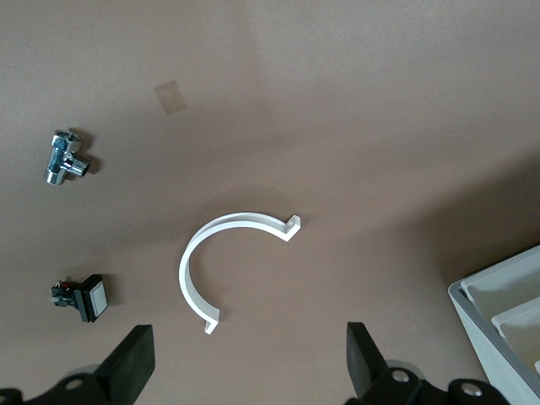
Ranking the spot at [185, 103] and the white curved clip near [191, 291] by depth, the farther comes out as the white curved clip near [191, 291].
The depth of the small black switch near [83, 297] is 15 inches.
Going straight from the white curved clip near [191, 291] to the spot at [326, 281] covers 7 inches.
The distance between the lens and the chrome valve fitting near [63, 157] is 13 inches.
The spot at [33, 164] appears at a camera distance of 14 inches.
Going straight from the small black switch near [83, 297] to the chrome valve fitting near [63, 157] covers 7 inches.
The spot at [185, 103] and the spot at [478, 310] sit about 17 inches from each other.
